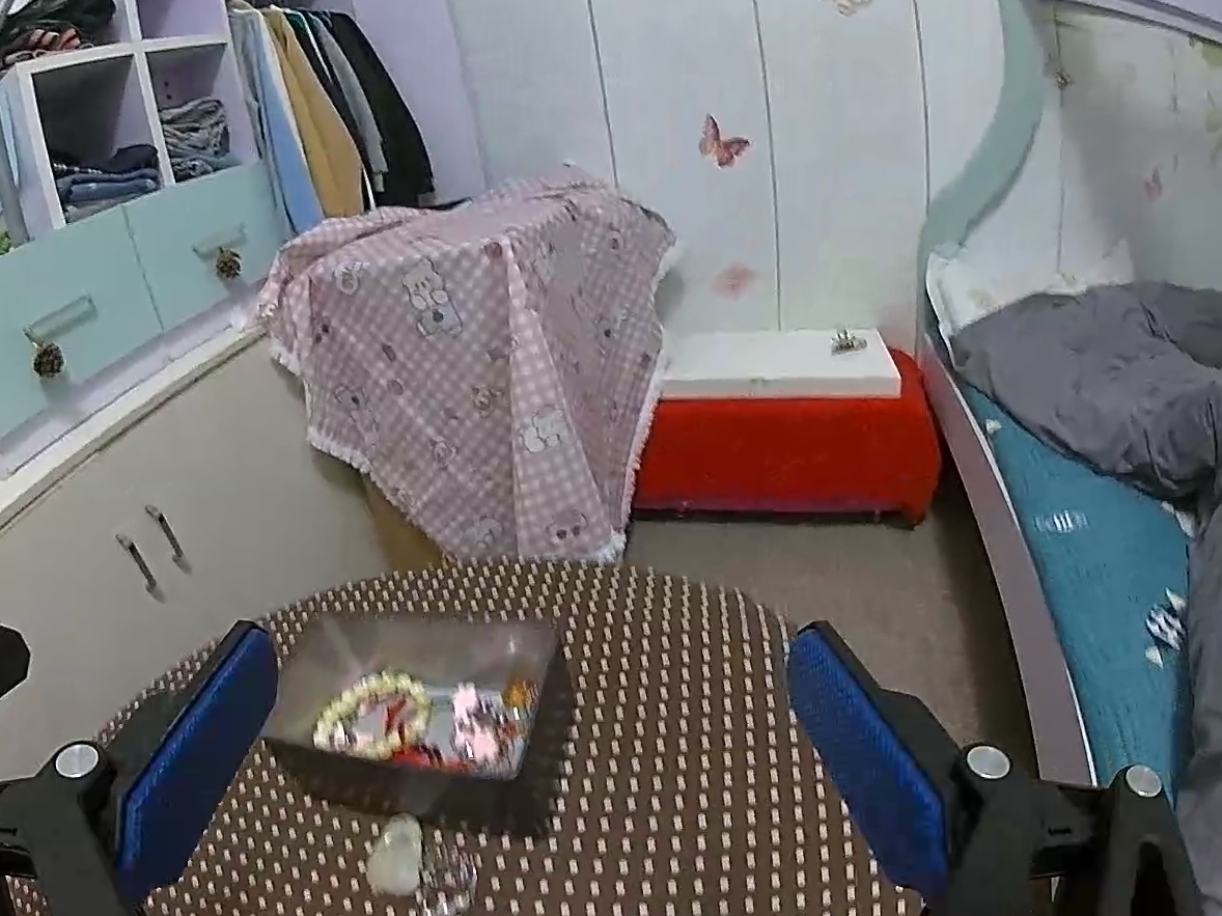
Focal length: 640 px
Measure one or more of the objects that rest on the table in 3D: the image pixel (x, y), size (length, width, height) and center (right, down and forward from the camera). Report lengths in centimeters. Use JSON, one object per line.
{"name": "gray plastic box", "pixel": [333, 651], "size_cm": [15.4, 10.1, 6.4], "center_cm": [-9.5, 14.0, 30.4]}

